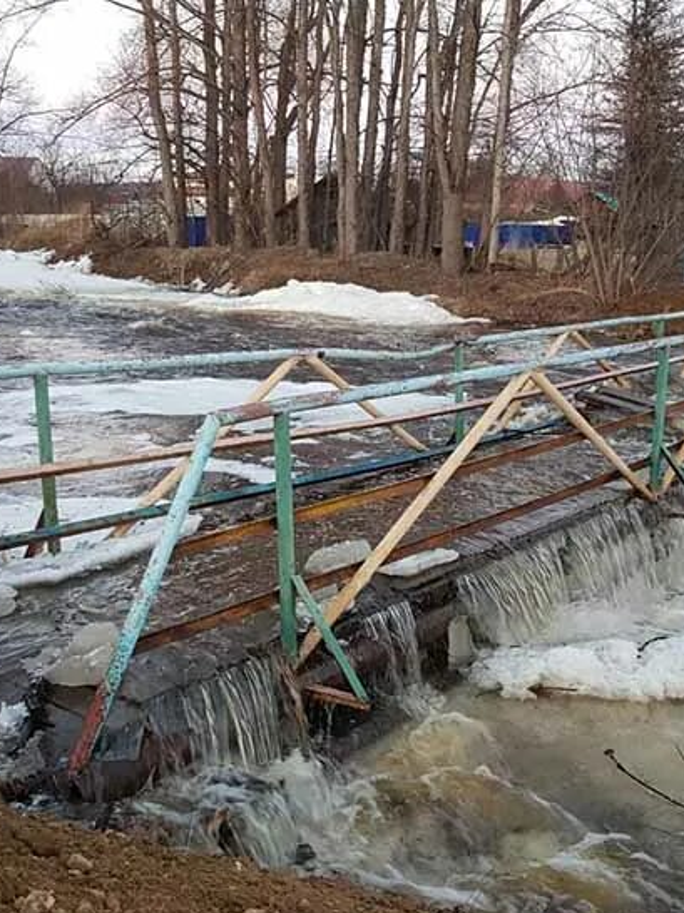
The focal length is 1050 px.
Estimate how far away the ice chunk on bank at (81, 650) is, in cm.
442.2
